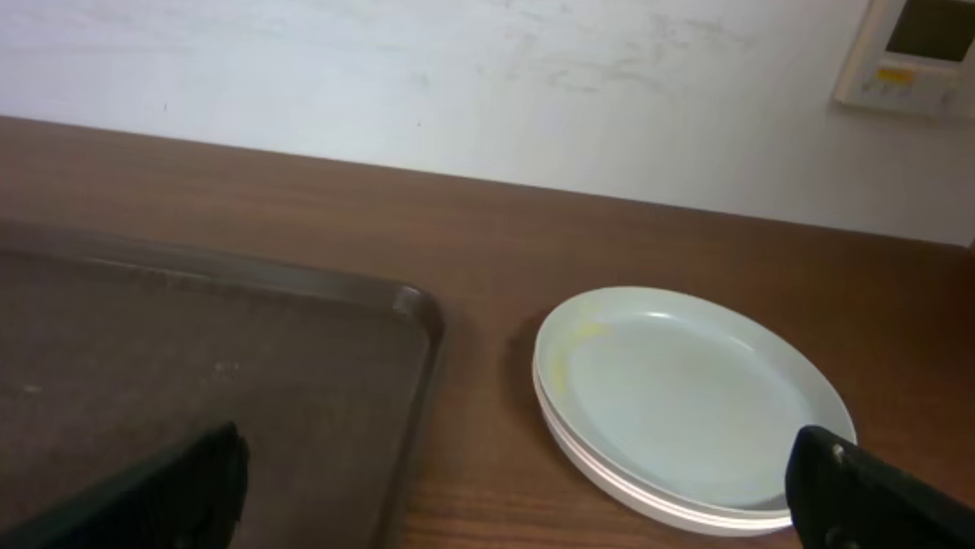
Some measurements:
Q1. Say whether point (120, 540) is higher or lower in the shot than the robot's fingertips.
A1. Point (120, 540) is lower in the shot.

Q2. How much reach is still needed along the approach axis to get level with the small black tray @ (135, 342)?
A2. The along-axis distance from the fingertips to the small black tray works out to 20.5 cm.

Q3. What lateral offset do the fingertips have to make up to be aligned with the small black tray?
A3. Measured sideways from the fingers, the position of the small black tray is 22.5 cm to the left.

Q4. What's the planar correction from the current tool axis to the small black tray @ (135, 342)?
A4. In the gripper frame, pointing the fingers straight at the small black tray @ (135, 342) calls for a shift of 22.5 cm to the left and 12.1 cm down.

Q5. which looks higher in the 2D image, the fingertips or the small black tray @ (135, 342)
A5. The small black tray @ (135, 342) is higher in the 2D image.

